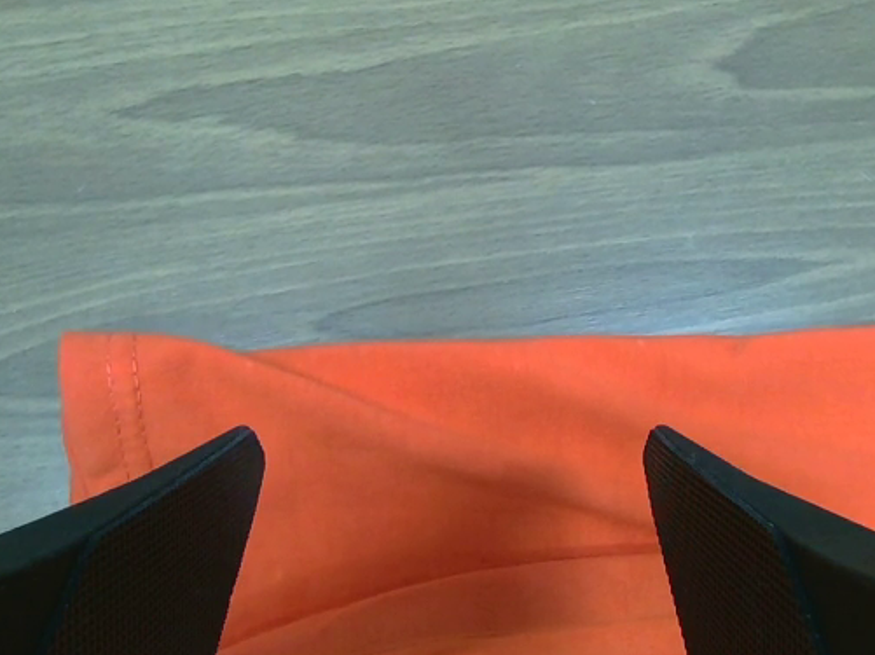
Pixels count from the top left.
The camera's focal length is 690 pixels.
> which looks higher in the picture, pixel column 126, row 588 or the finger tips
The finger tips
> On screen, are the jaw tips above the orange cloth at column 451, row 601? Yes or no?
Yes
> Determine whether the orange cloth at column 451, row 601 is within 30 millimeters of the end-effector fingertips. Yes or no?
No
